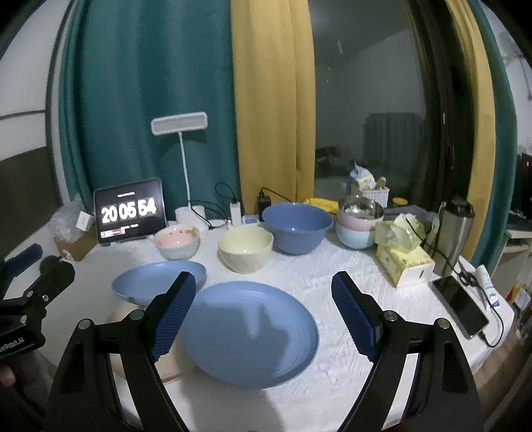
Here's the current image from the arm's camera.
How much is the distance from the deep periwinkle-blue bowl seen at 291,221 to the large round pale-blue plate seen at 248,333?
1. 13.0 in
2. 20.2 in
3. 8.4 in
1.
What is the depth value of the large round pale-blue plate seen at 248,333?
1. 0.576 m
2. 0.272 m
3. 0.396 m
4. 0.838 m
2.
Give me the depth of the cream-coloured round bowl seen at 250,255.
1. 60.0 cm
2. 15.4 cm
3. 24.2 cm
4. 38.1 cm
4.
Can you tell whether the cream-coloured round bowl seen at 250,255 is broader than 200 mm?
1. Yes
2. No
2.
